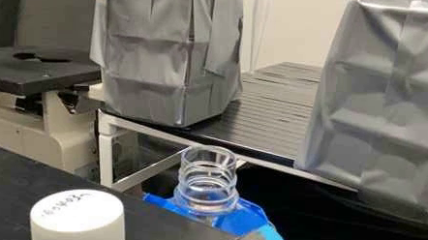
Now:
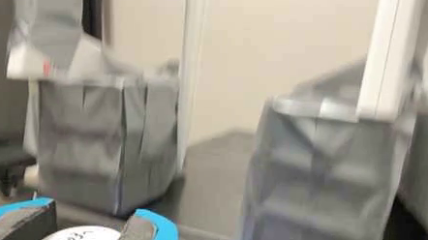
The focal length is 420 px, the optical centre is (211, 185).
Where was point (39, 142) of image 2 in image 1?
[105, 53]
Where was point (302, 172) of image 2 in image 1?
[382, 76]
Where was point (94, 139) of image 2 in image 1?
[160, 49]
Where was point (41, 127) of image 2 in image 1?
[108, 36]
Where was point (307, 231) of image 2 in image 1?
[378, 142]
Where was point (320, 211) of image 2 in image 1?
[395, 120]
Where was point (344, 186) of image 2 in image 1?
[425, 92]
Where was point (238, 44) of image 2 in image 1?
out of view
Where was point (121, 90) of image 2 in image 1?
out of view
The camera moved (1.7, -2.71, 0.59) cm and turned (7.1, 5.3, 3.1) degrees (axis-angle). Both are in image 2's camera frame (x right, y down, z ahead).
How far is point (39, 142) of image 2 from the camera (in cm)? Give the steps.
Match in image 1: (105, 53)
Lens distortion: small
With the camera's turn undone = (105, 53) rotated by (-7.1, -5.3, -3.1) degrees = (61, 112)
Shift in y = 112 - 142 = -30 px
Pixels from centre = 112 - 185 = -73 px
Depth = (focal length * move down - pixels from centre * move ahead) / shift = (420 * (-2.71) - (-73) * 0.59) / (-30) = (-1138.2 - (-43.07)) / (-30) = -1095.13 / (-30) = 36.5 cm
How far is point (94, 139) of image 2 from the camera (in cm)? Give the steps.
Match in image 1: (160, 49)
Lens distortion: small
With the camera's turn undone = (160, 49) rotated by (-7.1, -5.3, -3.1) degrees = (116, 107)
Shift in y = 107 - 139 = -32 px
Pixels from centre = 107 - 185 = -78 px
Depth = (focal length * move down - pixels from centre * move ahead) / shift = (420 * (-2.71) - (-78) * 0.59) / (-32) = (-1138.2 - (-46.02)) / (-32) = -1092.18 / (-32) = 34.1 cm
